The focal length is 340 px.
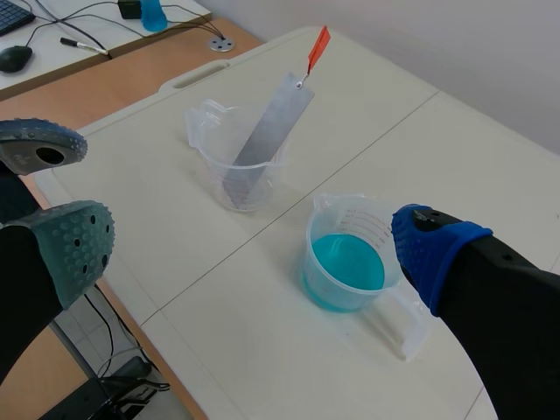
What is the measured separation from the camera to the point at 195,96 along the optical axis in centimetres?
49.7

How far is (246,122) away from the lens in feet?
1.230

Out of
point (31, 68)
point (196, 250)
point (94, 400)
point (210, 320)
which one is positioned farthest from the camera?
point (31, 68)

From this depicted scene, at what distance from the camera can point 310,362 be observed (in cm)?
30.4

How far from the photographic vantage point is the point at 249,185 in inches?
13.48

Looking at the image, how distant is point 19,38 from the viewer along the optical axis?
87.9 cm

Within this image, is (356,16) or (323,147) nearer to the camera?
(323,147)

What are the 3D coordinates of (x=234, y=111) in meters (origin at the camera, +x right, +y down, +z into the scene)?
(-0.054, -0.103, 0.366)

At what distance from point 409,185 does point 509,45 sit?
35.5 cm

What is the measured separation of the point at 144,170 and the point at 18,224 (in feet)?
1.159

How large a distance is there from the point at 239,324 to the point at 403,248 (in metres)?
0.243

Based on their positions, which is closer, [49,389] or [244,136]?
[244,136]

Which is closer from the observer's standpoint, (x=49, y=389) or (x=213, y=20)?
(x=49, y=389)

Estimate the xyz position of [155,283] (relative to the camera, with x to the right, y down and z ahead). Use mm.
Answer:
(-127, 74, 333)

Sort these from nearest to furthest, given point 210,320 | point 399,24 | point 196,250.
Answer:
point 210,320 → point 196,250 → point 399,24

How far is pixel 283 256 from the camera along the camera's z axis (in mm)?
362

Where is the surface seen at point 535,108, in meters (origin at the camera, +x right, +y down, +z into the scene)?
(0.439, -0.174, 0.593)

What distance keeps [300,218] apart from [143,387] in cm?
36.2

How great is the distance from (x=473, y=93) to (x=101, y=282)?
696 mm

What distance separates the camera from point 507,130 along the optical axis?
50.9cm

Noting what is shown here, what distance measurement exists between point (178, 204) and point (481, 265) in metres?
0.353

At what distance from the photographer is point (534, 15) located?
52.4 centimetres

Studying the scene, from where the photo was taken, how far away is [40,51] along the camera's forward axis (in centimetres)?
85.9
